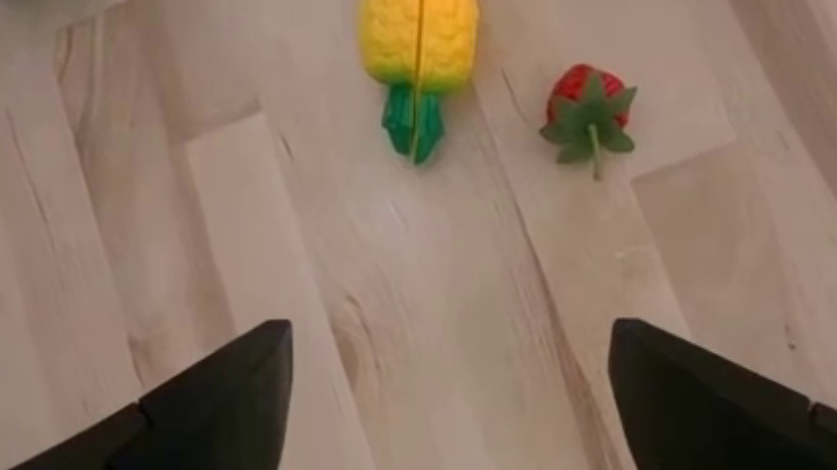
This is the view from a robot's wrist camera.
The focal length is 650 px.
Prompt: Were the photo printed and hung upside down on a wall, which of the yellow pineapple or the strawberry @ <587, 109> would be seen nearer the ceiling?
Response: The strawberry

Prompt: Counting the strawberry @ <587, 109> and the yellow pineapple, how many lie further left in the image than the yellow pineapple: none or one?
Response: None

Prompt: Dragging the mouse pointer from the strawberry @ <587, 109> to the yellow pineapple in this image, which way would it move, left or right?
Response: Left

